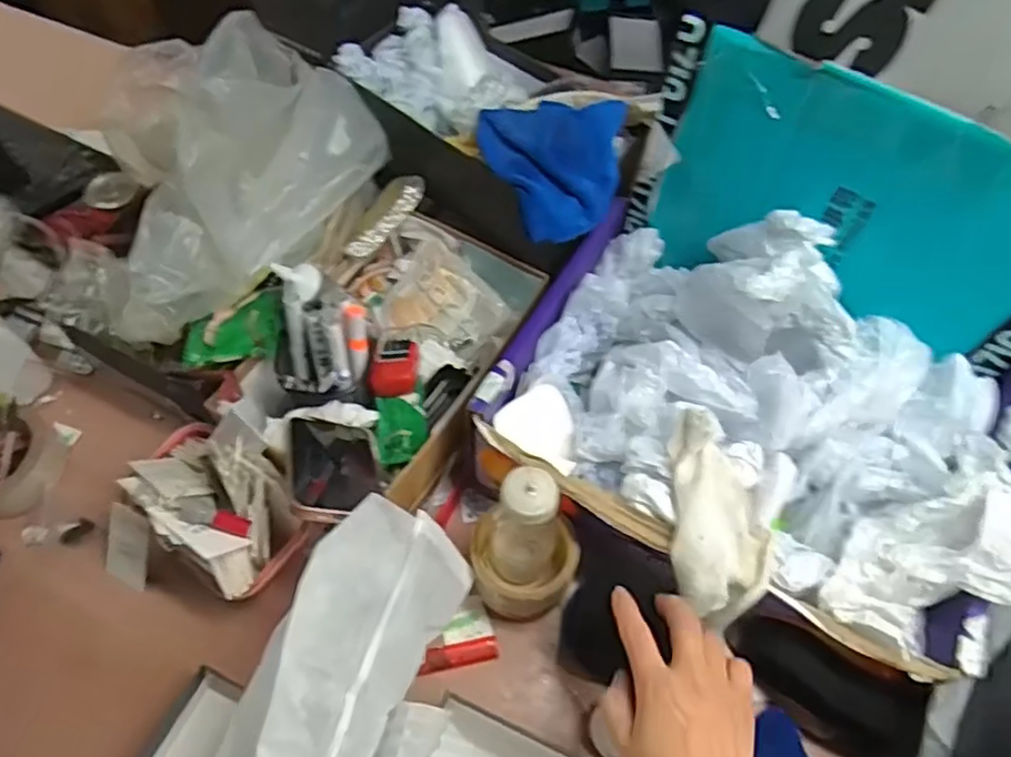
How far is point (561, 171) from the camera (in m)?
0.602
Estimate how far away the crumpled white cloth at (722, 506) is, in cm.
51.8
